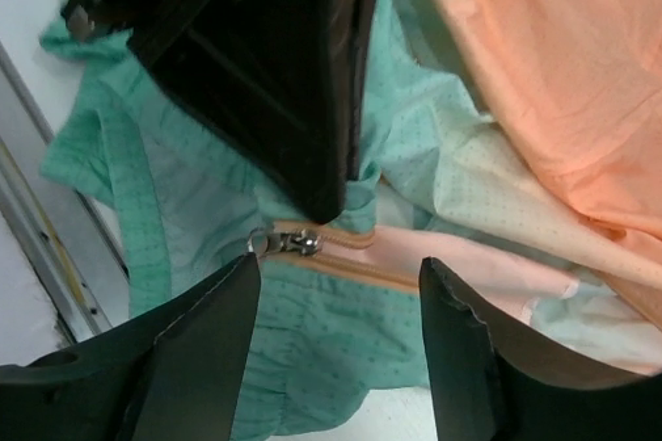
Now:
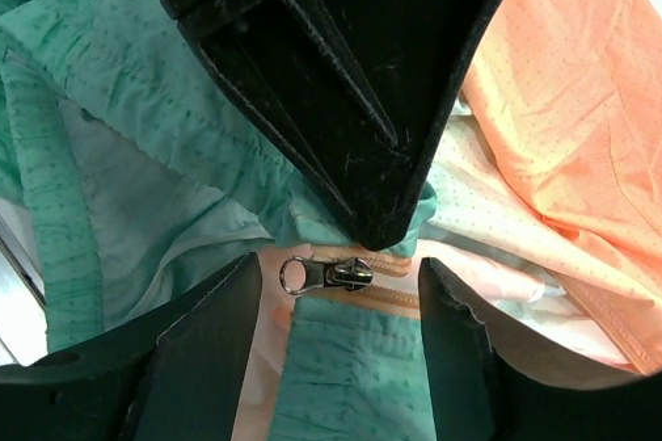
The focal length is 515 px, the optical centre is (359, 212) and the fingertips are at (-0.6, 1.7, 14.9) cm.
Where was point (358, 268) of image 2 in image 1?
[307, 237]
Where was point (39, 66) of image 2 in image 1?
[127, 107]
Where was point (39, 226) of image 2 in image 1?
[123, 223]
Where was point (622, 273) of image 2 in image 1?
out of view
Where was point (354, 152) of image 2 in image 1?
[283, 143]
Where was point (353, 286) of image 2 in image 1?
[304, 251]
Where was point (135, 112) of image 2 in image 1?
[174, 132]
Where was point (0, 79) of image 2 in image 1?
[98, 117]
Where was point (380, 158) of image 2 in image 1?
[303, 146]
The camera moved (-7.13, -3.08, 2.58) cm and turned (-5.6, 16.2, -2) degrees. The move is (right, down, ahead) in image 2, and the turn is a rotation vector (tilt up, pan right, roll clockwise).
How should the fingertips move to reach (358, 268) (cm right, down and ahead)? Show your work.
Same point in image 1: (307, 237)
Lens distortion: small
With the camera's turn undone = (307, 237) rotated by (5.6, -16.2, 2) degrees = (151, 182)
Shift in x = 151 - 358 = -207 px
Pixels from centre = 151 - 359 = -208 px
Depth = (focal length · move right - pixels from centre · move ahead) / shift = (515 · (-7.13) - (-208) · 2.58) / (-207) = (-3671.95 - (-536.64)) / (-207) = -3135.31 / (-207) = 15.1 cm
Right of the camera = (x - centre x) · depth / focal length = (358 - 359) · 15.1 / 515 = 0.0 cm
Down from the camera = (y - centre y) · depth / focal length = (268 - 212) · 15.1 / 515 = 1.6 cm
From the fingertips = (right, down, depth) - fingertips = (0.0, 1.6, 15.1) - (-0.6, 1.7, 14.9) = (0.6, -0.1, 0.2) cm
If I closed now, would that point be between the fingertips? yes
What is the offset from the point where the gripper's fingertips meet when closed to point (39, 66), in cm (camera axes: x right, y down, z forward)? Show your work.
Same point in image 1: (127, 107)
Lens distortion: small
With the camera's turn undone = (127, 107) rotated by (5.6, -16.2, 2) degrees = (-85, 13)
Shift in x = -85 - 39 = -124 px
Pixels from centre = -85 - 359 = -444 px
Depth = (focal length · move right - pixels from centre · move ahead) / shift = (515 · (-7.13) - (-444) · 2.58) / (-124) = (-3671.95 - (-1145.52)) / (-124) = -2526.43 / (-124) = 20.4 cm
Right of the camera ≈ -12.9 cm
Down from the camera ≈ -5.8 cm
From the fingertips = (right, down, depth) - fingertips = (-12.9, -5.8, 20.4) - (-0.6, 1.7, 14.9) = (-12.3, -7.5, 5.5) cm
If I closed now, would that point be between the fingertips? no
